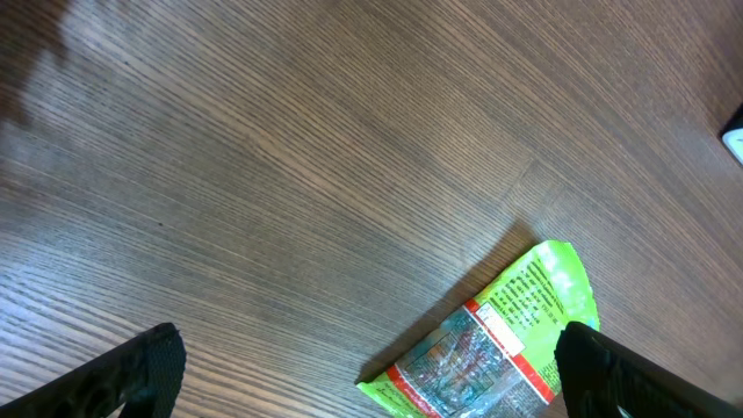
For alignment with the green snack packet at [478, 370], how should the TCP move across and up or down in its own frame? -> right by 3.0 inches, then down by 6.0 inches
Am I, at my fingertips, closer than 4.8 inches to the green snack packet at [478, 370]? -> no
